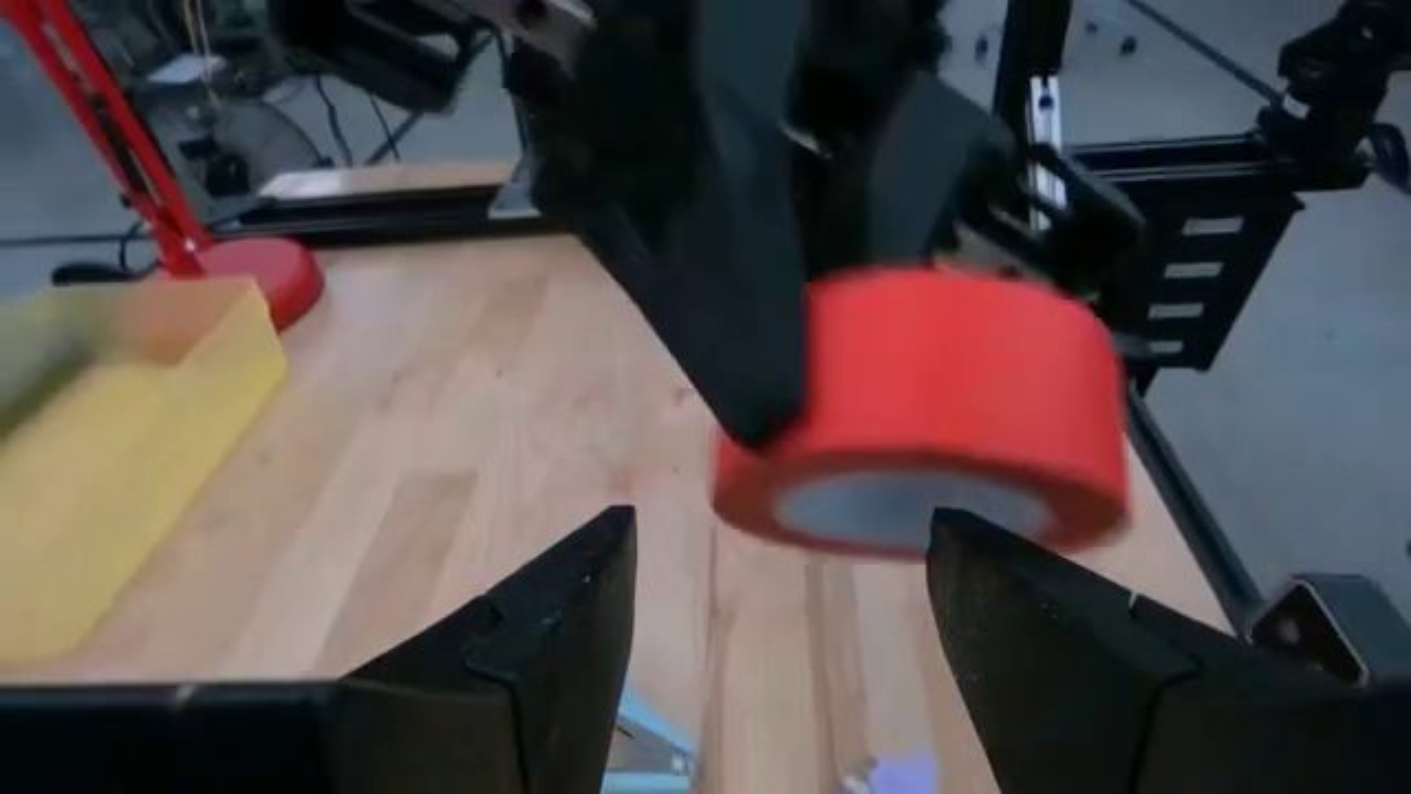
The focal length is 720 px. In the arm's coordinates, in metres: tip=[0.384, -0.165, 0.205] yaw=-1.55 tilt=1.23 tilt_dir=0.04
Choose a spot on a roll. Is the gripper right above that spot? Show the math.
Roll: pixel (916, 413)
Going straight down, the gripper lands at: (776, 528)
Error right in the image: about 0.015 m
Error up in the image: about -0.010 m, after correcting for the viewing angle (in raw pixels, the point is above the landing spot)
Image right, in the arm's axes = (cos(yaw), sin(yaw)) = (cos(-1.55), sin(-1.55)) = (0.021, -1.000)
Image up, in the arm's axes = (-sin(yaw), cos(yaw)) = (1.000, 0.021)
Move = error right * image right + error up * image up = 0.015 * (0.021, -1.000) + (-0.010) * (1.000, 0.021) = (-0.010, -0.015) m
New position = tip + move = (0.384, -0.165) + (-0.010, -0.015) = (0.374, -0.180) m
Length of the move = sqrt((-0.010)^2 + (-0.015)^2) = 0.018 m
Lined up (within 0.02 m)? 0.018 < 0.02, so yes
